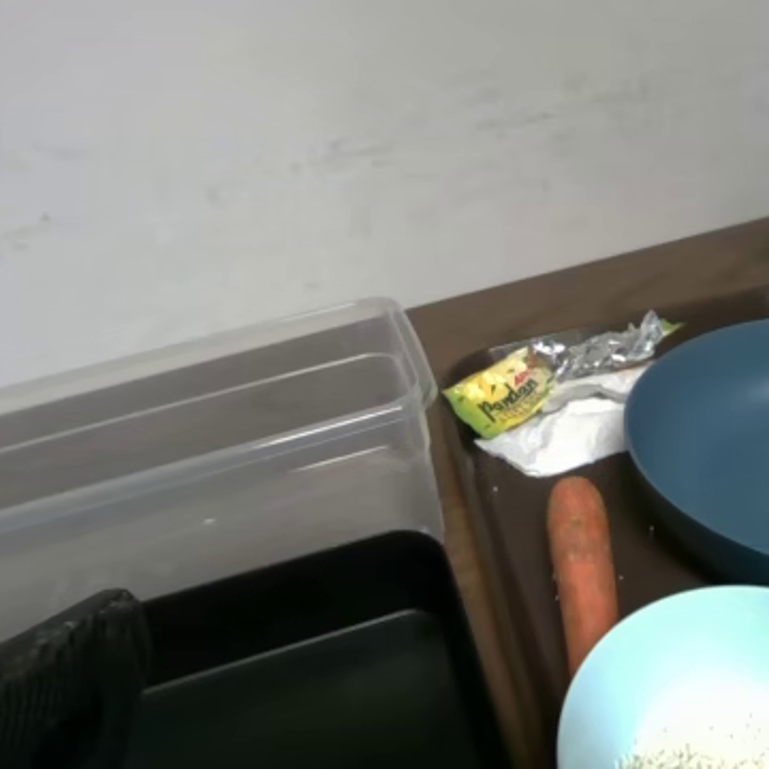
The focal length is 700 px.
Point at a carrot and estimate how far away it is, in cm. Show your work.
Pixel: (575, 520)
Edge pixels: (556, 578), (613, 570)
Size in the image = √((613 - 556)² + (578 - 570)²) = 58 px
Real size ≈ 2.4 cm
Depth = focal length × real size / size in the image = 700 × 2.4 / 58 = 29.0 cm
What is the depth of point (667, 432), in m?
0.36
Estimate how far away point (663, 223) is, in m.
0.66
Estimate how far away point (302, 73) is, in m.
0.53
